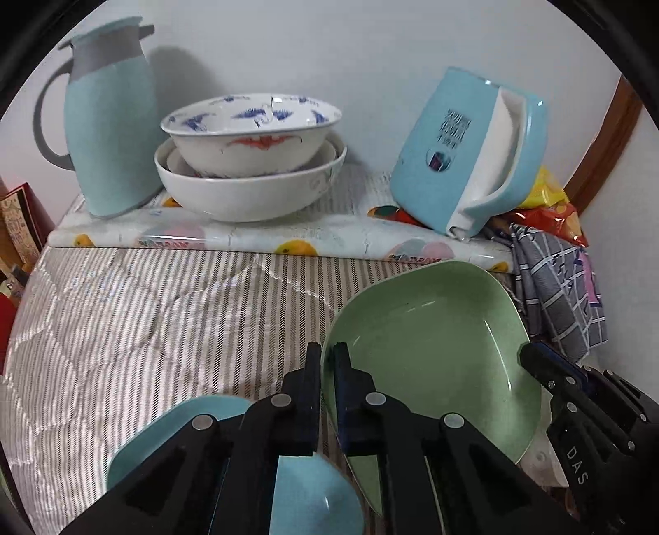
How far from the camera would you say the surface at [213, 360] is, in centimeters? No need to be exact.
17
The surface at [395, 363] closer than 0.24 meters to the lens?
Yes
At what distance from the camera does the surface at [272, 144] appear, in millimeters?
165
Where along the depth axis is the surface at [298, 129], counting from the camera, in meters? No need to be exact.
0.16
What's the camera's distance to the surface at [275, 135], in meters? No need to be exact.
0.16
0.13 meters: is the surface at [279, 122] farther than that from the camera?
Yes
